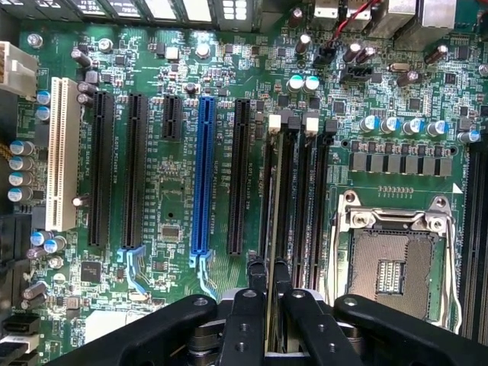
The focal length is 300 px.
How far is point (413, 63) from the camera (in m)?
0.18
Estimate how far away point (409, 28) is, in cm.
16.0
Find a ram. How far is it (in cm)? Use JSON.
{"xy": [274, 207], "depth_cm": 17.3}
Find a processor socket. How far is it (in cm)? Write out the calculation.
Location: (393, 263)
Endpoints: (350, 265), (427, 276)
Size in the image = √((427 − 350)² + (276 − 265)²) = 78 px
Real size ≈ 4.8 cm
Distance from the camera = focal length × real size ÷ size in the image = 300 × 4.8 ÷ 78 = 18.5 cm
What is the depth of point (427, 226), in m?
0.18
